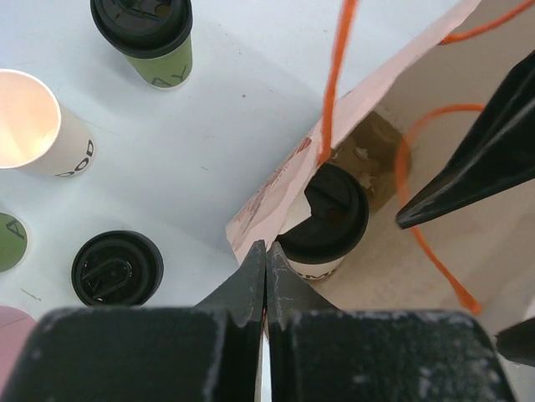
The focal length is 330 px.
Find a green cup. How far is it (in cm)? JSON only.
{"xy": [13, 234], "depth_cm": 33.4}
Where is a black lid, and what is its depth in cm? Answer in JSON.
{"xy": [118, 267], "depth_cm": 34.2}
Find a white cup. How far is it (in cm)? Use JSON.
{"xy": [28, 113], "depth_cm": 32.3}
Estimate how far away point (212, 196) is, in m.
0.398
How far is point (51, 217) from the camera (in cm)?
37.4
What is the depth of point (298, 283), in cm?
9.5
